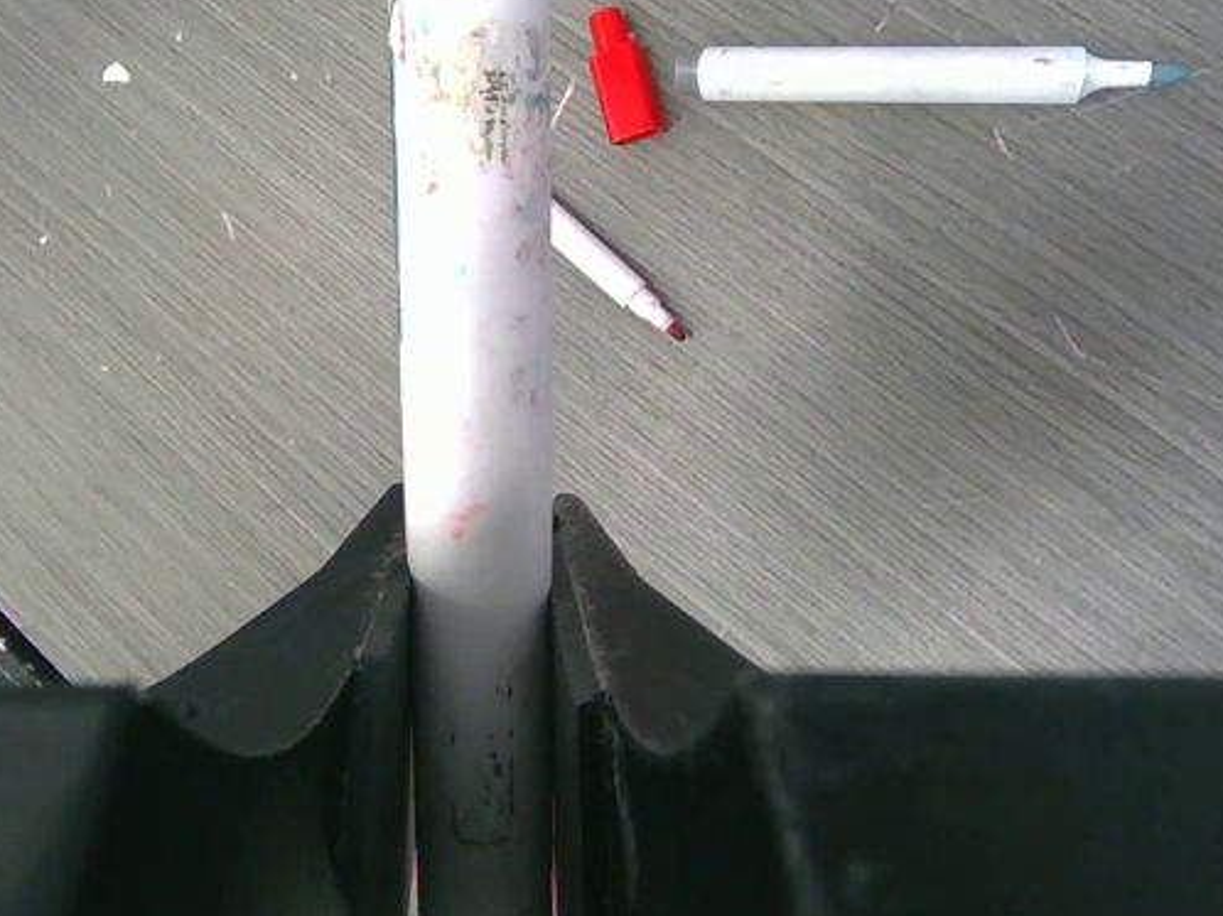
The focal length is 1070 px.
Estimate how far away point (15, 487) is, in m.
0.379
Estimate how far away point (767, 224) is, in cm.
27.0
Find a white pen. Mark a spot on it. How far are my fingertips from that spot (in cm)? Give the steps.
Where the fingertips would meet: pixel (478, 515), depth ≈ 14.9 cm
White pen: pixel (1052, 77), depth ≈ 23.6 cm
Ahead = object depth − fingertip depth = 23.6 − 14.9 = 8.7 cm
Right of the fingertips ≈ 12.7 cm
Down from the fingertips ≈ -8.7 cm
Total distance = √(ahead² + right² + down²) = √(8.7² + 12.7² + (-8.7)²) = 17.7 cm
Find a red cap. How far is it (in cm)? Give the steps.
Position in the image: (632, 116)
Edges: (604, 8), (638, 138)
Apparent span = √((638 − 604)² + (138 − 8)²) = 134 px
True span ≈ 3.5 cm
Depth = focal length × true span / apparent span = 1070 × 3.5 / 134 = 27.9 cm
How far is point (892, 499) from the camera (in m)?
0.266
